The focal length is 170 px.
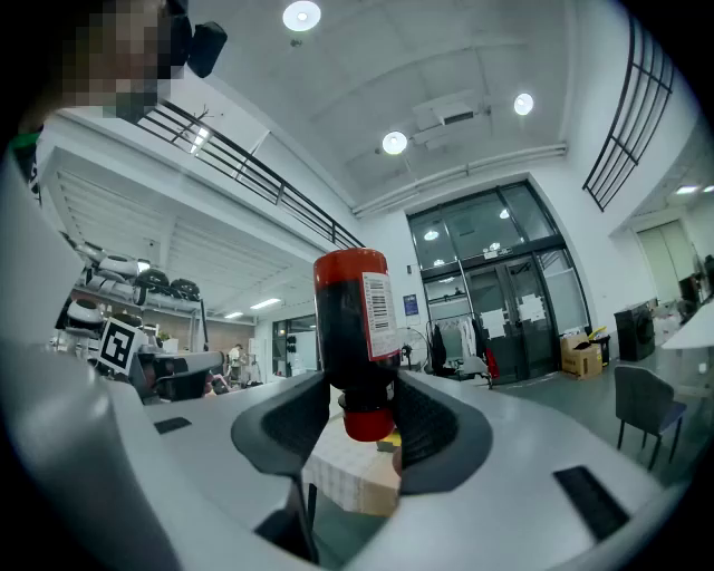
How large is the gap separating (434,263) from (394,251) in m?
1.077

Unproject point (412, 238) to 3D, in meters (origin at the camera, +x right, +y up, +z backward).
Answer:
(1.355, 1.363, -4.286)

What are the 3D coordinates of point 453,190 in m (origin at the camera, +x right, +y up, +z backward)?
(2.439, 2.629, -3.770)

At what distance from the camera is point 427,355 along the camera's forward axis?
3239 mm

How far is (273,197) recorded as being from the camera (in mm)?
2282

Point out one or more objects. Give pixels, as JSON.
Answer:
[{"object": "small bottle", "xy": [355, 317]}]

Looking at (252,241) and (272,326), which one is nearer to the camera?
(252,241)

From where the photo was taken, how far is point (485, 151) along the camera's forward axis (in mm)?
3305

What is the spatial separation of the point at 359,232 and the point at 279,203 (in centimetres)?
288.3

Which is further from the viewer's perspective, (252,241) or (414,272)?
(414,272)

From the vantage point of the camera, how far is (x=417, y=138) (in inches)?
119.71

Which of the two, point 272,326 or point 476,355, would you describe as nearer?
point 476,355

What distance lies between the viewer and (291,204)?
2.575m

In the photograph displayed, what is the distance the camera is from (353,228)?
4.579 meters

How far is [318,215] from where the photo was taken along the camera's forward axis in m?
3.210

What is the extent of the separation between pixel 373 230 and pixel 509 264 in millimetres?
3664

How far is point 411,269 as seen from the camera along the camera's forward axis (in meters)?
3.950

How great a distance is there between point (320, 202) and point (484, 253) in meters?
3.976
